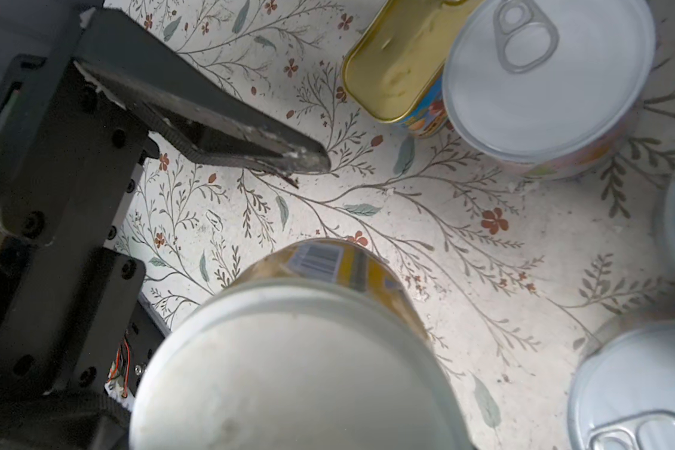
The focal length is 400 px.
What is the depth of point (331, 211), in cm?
29.5
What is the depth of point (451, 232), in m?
0.24
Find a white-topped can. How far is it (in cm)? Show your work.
Pixel: (553, 48)
Opposite edges: (474, 12), (634, 120)
Apparent span = sqrt((634 - 474)^2 + (120 - 12)^2) = 193 px
Physical span: about 7.7 cm
Depth = focal length * physical span / apparent span = 400 * 7.7 / 193 = 16.0 cm
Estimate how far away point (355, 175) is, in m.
0.28
